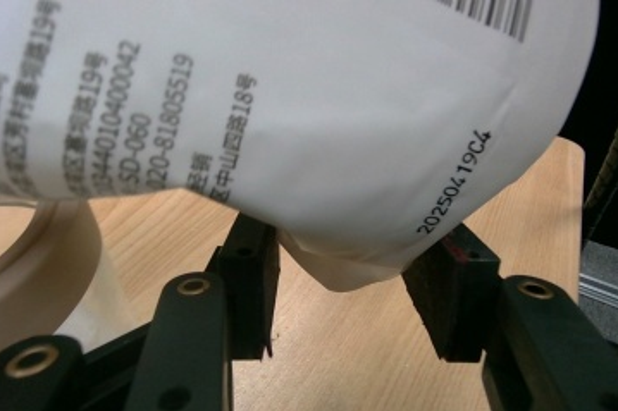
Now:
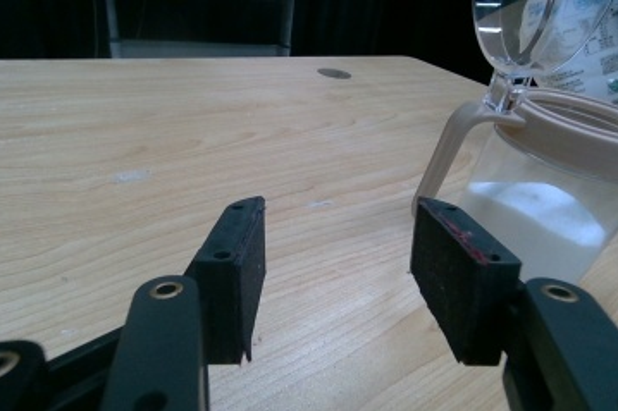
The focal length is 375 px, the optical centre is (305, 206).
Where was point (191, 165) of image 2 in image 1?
out of view
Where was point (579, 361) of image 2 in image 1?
on the gripper
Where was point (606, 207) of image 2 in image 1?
out of view
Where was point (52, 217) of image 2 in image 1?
out of view
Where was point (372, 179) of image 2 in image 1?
out of view
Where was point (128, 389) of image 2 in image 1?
on the gripper
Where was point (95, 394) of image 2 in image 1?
on the gripper
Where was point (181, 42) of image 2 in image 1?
out of view
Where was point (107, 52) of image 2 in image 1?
out of view
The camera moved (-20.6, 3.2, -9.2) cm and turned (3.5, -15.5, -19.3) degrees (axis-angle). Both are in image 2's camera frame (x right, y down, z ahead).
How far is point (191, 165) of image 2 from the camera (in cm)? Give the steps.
Same point in image 1: out of view, so can't triangulate
Depth by eye ~ 26.9 cm
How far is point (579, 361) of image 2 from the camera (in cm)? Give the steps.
Same point in image 1: it moves with the camera, so can't triangulate
Depth by eye ~ 5.1 cm
